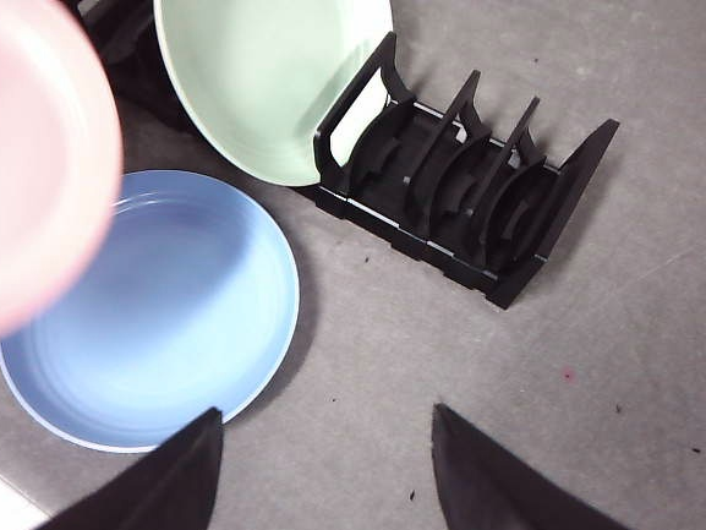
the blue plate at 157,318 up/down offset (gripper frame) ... Down: 8.4 cm.
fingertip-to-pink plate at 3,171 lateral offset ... Left: 16.2 cm.
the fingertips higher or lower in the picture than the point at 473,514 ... Higher.
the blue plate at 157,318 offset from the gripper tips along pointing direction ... 24.7 cm.
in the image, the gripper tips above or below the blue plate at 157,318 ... Below.
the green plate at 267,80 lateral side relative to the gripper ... Left.
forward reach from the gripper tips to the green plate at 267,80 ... 31.2 cm.
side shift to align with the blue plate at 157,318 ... Left: 11.6 cm.
